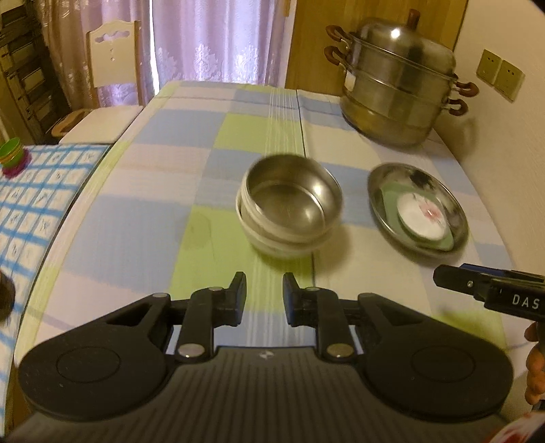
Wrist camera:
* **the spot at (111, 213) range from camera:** 14 in.
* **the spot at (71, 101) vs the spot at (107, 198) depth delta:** 46 in.
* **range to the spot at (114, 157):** 17 in.
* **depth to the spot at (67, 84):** 55 in.
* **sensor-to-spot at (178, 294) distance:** 11 in.
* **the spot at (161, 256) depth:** 12 in.
